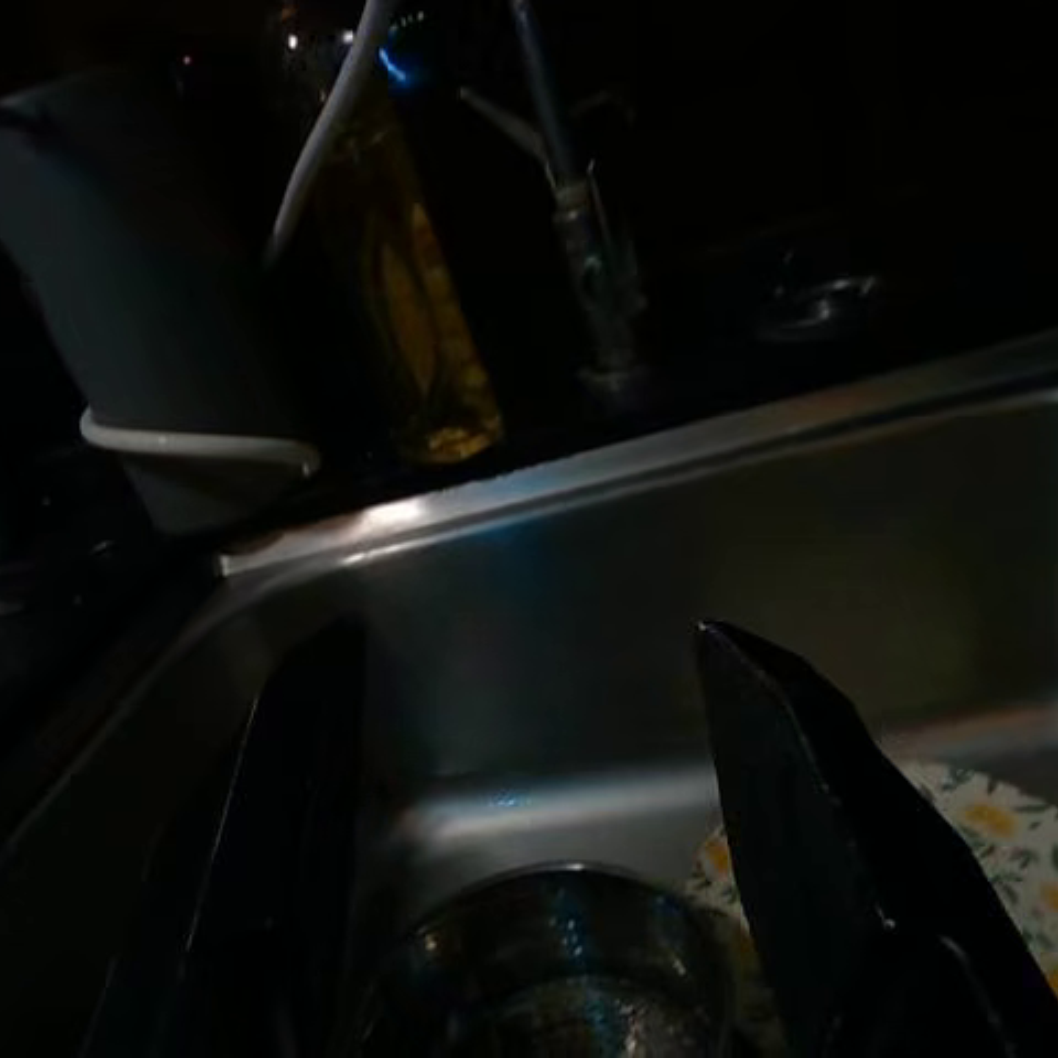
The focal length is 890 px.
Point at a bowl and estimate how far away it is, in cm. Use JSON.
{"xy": [556, 962], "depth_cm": 39.0}
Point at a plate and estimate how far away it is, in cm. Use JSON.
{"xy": [1052, 880], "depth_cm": 37.7}
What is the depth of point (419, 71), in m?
0.440
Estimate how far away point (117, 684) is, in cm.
42.2
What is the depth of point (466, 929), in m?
0.393
